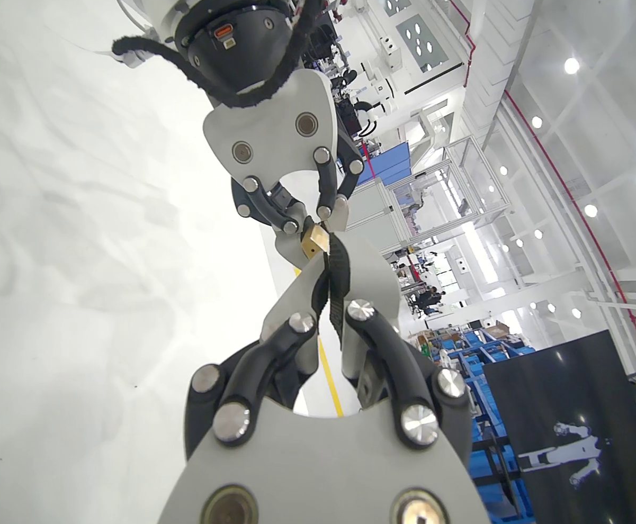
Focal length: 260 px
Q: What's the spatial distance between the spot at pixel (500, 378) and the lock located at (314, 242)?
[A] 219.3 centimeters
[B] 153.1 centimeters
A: [A] 219.3 centimeters
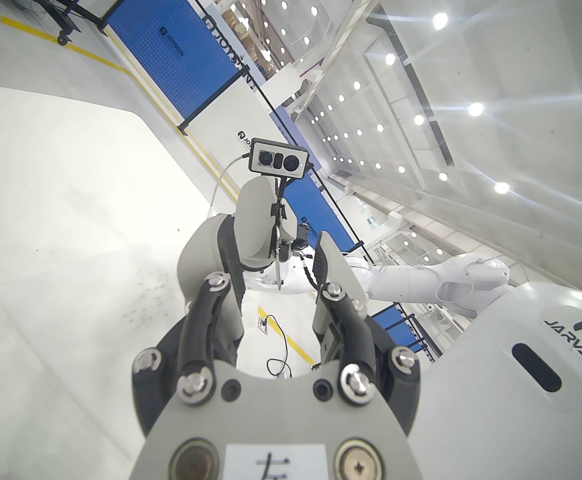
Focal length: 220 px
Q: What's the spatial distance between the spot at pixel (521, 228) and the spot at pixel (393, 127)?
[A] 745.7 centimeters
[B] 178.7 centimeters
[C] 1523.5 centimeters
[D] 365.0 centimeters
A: [D] 365.0 centimeters
